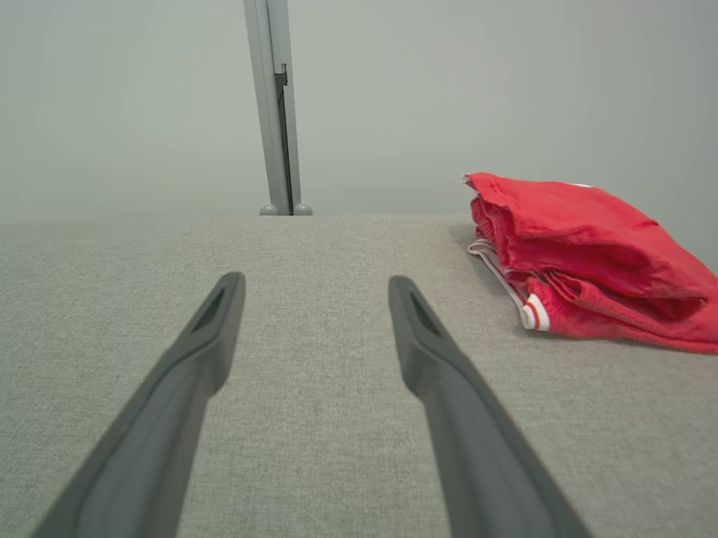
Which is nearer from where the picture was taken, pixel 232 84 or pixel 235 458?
pixel 235 458

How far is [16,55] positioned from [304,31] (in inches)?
20.73

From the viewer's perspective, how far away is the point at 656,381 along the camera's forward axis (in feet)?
0.841

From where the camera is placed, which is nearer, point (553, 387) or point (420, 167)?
point (553, 387)

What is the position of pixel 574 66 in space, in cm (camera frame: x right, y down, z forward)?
(34.9, -33.1, 61.8)

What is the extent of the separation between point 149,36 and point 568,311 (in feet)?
2.350

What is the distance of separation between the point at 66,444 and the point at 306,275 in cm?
20.9

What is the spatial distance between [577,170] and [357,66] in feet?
1.478

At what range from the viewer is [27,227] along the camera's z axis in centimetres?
43.1

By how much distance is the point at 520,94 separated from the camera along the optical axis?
2.103 feet

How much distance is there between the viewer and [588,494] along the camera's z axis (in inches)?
7.68

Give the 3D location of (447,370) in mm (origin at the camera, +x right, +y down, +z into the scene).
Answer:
(18, 21, 80)

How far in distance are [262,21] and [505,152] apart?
1.570 feet

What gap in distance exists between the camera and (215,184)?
2.359 ft

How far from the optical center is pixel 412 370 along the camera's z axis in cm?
8.8

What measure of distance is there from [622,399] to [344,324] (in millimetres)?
185

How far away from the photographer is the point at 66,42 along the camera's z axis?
1.854 feet

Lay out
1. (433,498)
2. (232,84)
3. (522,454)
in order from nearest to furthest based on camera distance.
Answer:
(522,454) → (433,498) → (232,84)

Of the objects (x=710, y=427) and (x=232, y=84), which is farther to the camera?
(x=232, y=84)

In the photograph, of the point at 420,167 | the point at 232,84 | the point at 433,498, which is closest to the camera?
the point at 433,498

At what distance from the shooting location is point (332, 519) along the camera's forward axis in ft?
0.584

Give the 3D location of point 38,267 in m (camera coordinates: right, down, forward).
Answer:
(-0.329, -0.001, 0.338)

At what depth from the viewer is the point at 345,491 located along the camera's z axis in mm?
188
